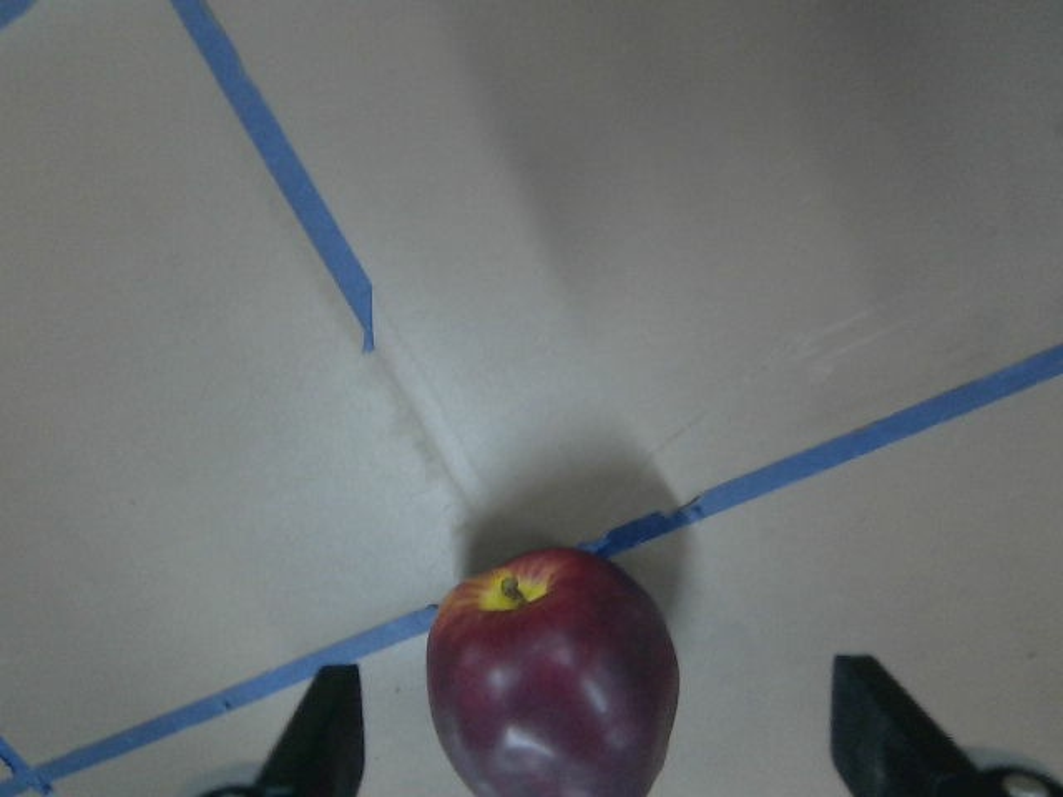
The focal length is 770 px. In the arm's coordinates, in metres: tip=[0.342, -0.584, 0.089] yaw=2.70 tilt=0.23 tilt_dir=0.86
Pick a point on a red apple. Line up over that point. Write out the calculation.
Red apple: at (552, 655)
Going straight down, the gripper lands at: (591, 487)
Gap right in the picture ≈ -0.011 m
Gap up in the picture ≈ -0.024 m
Picture right, in the arm's axes = (cos(yaw), sin(yaw)) = (cos(2.70), sin(2.70)) = (-0.904, 0.427)
Picture up, in the arm's axes = (-sin(yaw), cos(yaw)) = (-0.427, -0.904)
Move = gap right × picture right + gap up × picture up = -0.011 × (-0.904, 0.427) + (-0.024) × (-0.427, -0.904) = (0.020, 0.017) m
Target = tip + move = (0.342, -0.584) + (0.020, 0.017) = (0.362, -0.567) m
Distance to move = √(0.020² + 0.017²) = 0.026 m
Lined up before moving (within 0.02 m)? 0.026 ≥ 0.02, so no
